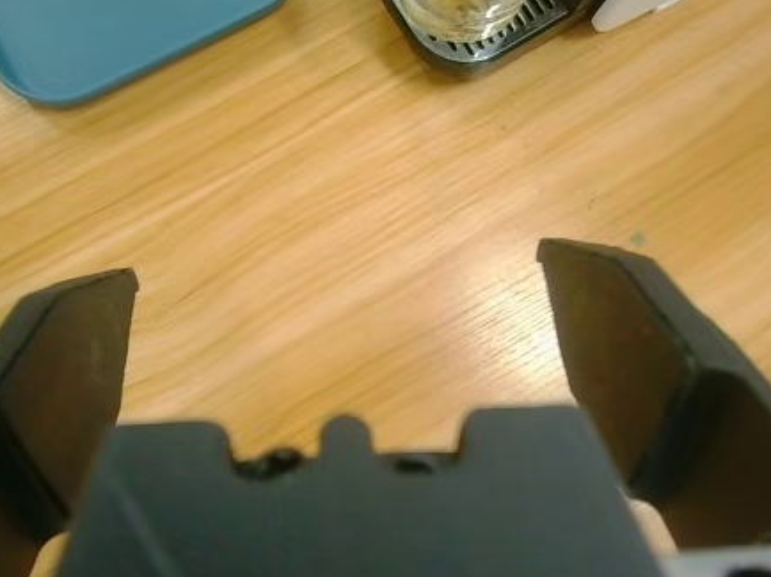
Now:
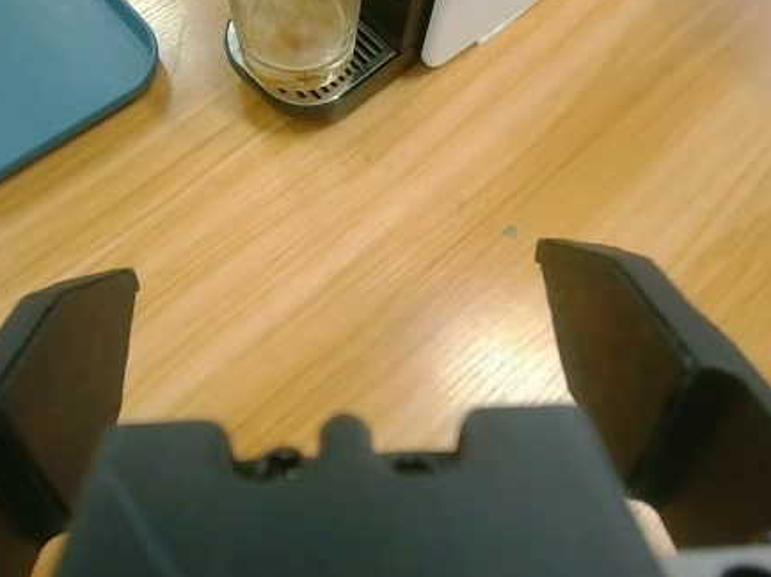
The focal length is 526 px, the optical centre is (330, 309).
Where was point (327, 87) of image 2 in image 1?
[482, 43]
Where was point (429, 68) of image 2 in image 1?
[595, 31]
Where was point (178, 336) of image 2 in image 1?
[279, 287]
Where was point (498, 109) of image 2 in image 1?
[658, 95]
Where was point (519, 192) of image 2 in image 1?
[657, 197]
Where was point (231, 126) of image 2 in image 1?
[365, 64]
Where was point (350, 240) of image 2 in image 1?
[467, 218]
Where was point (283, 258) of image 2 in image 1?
[395, 225]
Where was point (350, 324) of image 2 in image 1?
[450, 307]
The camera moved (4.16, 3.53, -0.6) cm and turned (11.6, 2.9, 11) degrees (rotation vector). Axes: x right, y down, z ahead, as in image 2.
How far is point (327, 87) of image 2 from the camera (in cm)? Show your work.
Same point in image 1: (482, 43)
Lens distortion: small
With the camera's turn undone = (482, 43) rotated by (-11.6, -2.9, -11) degrees = (404, 148)
Parallax in x = 404 - 327 = 77 px
Pixels from centre = 404 - 330 = 74 px
Depth = (focal length · move right - pixels from centre · move ahead) / parallax = (526 · 4.16 - 74 · (-0.6)) / 77 = (2188.16 - (-44.4)) / 77 = 2232.56 / 77 = 29.0 cm
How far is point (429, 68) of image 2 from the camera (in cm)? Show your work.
Same point in image 1: (595, 31)
Lens distortion: small
With the camera's turn undone = (595, 31) rotated by (-11.6, -2.9, -11) degrees = (500, 122)
Parallax in x = 500 - 429 = 71 px
Pixels from centre = 500 - 330 = 170 px
Depth = (focal length · move right - pixels from centre · move ahead) / parallax = (526 · 4.16 - 170 · (-0.6)) / 71 = (2188.16 - (-102)) / 71 = 2290.16 / 71 = 32.3 cm
